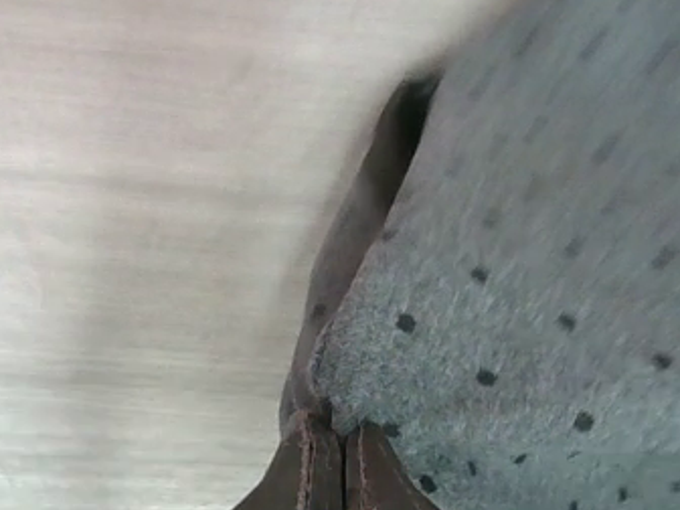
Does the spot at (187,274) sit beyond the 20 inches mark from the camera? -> No.
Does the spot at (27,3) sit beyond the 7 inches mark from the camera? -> Yes.
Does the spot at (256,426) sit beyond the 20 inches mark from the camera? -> No.
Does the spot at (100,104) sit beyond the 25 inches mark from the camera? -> No.
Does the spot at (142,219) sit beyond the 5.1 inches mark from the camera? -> Yes.
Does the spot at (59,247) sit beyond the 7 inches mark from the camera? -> Yes.
